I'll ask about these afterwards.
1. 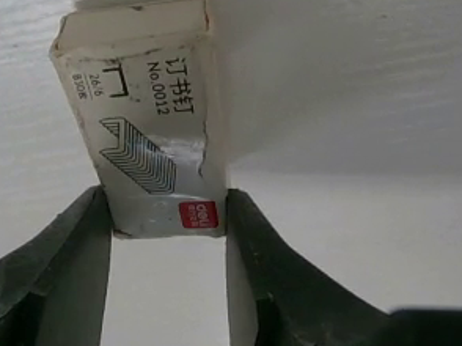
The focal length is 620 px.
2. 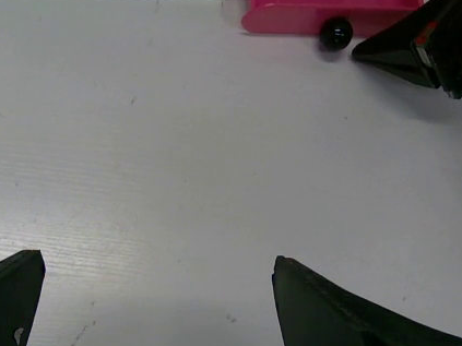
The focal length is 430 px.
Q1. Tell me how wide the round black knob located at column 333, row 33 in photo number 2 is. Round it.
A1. Somewhere near 1 in.

